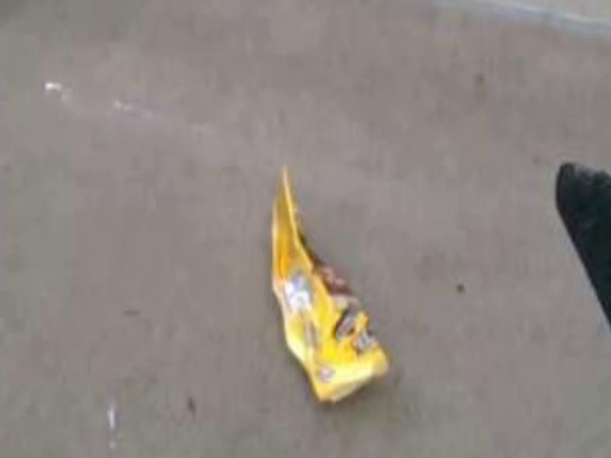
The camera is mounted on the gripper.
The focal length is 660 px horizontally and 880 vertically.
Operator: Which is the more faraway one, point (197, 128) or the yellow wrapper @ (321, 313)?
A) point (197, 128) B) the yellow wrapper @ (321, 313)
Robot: A
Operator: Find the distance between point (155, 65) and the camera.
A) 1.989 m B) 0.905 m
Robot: B
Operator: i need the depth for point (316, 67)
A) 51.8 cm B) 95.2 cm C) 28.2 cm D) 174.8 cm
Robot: B
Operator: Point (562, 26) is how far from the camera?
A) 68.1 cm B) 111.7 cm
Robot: B
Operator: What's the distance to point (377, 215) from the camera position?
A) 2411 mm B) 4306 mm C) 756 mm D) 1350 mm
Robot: C
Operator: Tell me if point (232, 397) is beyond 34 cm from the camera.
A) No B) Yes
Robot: B
